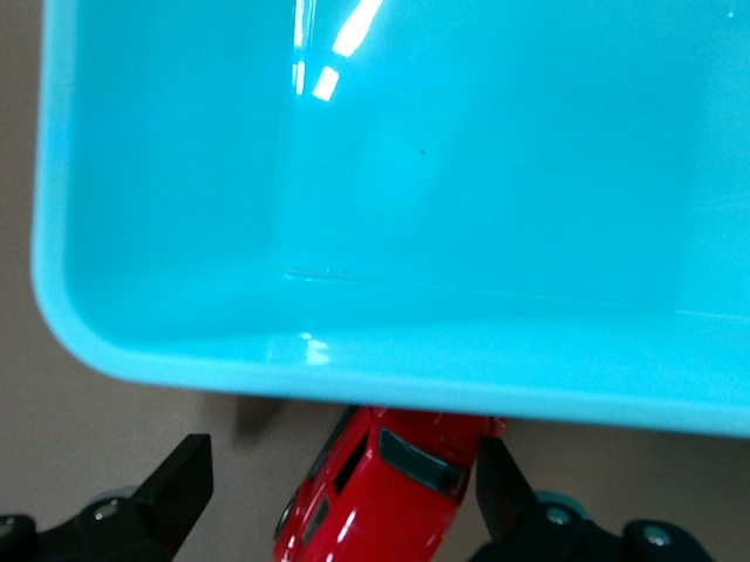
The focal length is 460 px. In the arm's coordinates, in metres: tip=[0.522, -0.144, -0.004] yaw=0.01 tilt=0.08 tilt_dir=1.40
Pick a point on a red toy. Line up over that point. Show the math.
Red toy: at (381, 487)
Where the gripper would land: (348, 447)
Offset right in the picture ≈ 0.011 m
Offset up in the picture ≈ 0.000 m
Picture right, in the arm's axes = (cos(yaw), sin(yaw)) = (cos(0.01), sin(0.01)) = (1.000, 0.010)
Picture up, in the arm's axes = (-sin(yaw), cos(yaw)) = (-0.010, 1.000)
Move = offset right × picture right + offset up × picture up = 0.011 × (1.000, 0.010) + 0.000 × (-0.010, 1.000) = (0.011, 0.000) m
New position = tip + move = (0.522, -0.144) + (0.011, 0.000) = (0.533, -0.144) m
Length of the move = √(0.011² + 0.000²) = 0.011 m
Already lined up (within 0.02 m)? 0.011 < 0.02, so yes
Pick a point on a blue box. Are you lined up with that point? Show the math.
Blue box: at (352, 351)
Where the gripper would land: (348, 447)
Offset right in the picture ≈ 0.005 m
Offset up in the picture ≈ 0.050 m
Picture right, in the arm's axes = (cos(yaw), sin(yaw)) = (cos(0.01), sin(0.01)) = (1.000, 0.010)
Picture up, in the arm's axes = (-sin(yaw), cos(yaw)) = (-0.010, 1.000)
Move = offset right × picture right + offset up × picture up = 0.005 × (1.000, 0.010) + 0.050 × (-0.010, 1.000) = (0.005, 0.050) m
New position = tip + move = (0.522, -0.144) + (0.005, 0.050) = (0.527, -0.094) m
Length of the move = √(0.005² + 0.050²) = 0.050 m
Lined up (within 0.02 m)? 0.050 ≥ 0.02, so no
